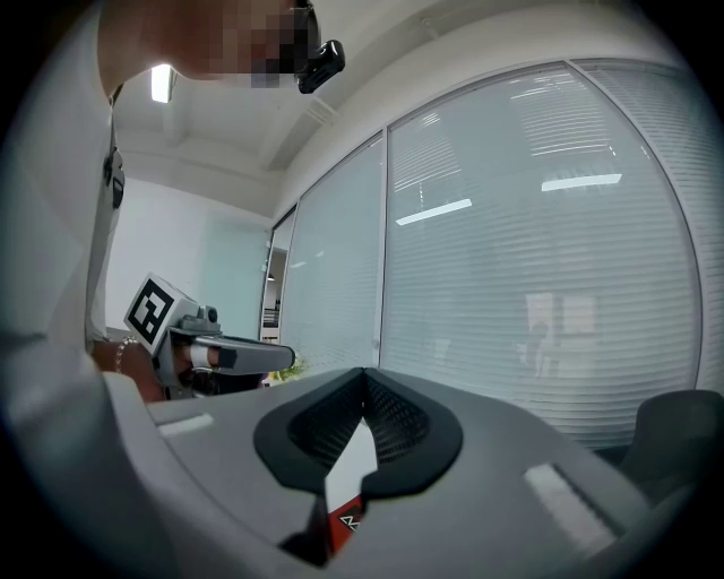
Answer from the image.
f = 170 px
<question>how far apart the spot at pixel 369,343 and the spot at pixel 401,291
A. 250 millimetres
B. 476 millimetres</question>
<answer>A.</answer>
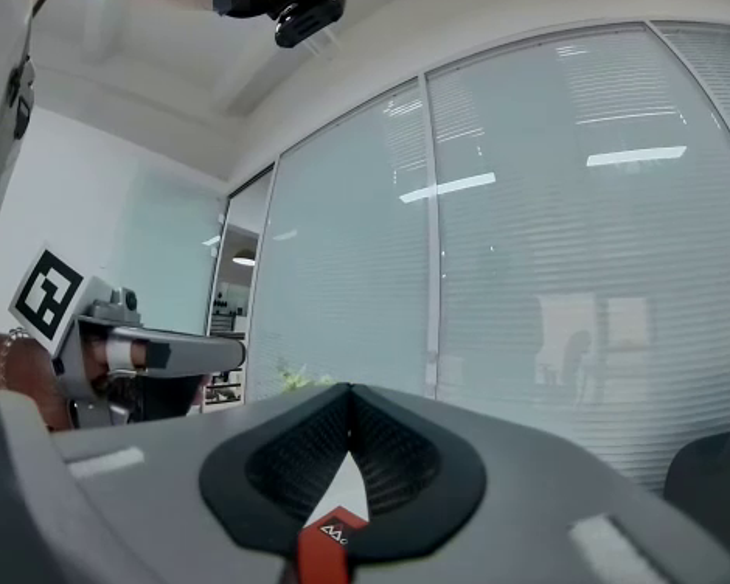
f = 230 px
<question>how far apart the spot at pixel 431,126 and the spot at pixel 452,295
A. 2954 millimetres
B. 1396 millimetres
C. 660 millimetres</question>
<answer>C.</answer>
